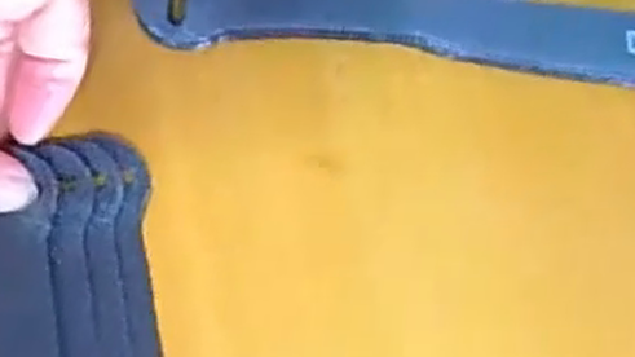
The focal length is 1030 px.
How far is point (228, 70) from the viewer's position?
279mm

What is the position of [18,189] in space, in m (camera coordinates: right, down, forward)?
(-0.073, 0.003, 0.250)

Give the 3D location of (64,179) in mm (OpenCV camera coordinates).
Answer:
(-63, 0, 254)

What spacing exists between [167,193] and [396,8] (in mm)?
78

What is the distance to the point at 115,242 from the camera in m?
0.254

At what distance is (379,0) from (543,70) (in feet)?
0.161

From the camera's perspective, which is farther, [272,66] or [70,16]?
[272,66]

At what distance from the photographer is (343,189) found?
0.265 m

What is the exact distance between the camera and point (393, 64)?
0.279 metres

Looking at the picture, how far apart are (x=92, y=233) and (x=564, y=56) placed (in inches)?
5.24

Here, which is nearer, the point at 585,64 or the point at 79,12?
the point at 79,12

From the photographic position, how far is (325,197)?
0.868ft

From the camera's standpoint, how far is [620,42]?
10.89 inches

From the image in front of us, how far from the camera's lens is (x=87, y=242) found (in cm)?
25.0

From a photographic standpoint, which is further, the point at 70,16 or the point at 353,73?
the point at 353,73

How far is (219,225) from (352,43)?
0.062 metres

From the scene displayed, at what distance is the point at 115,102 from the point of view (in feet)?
0.890

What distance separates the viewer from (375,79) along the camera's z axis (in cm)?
27.7

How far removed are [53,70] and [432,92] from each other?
0.100 metres

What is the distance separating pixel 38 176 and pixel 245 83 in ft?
0.198

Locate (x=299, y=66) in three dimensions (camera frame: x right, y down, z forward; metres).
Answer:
(-0.005, -0.031, 0.279)
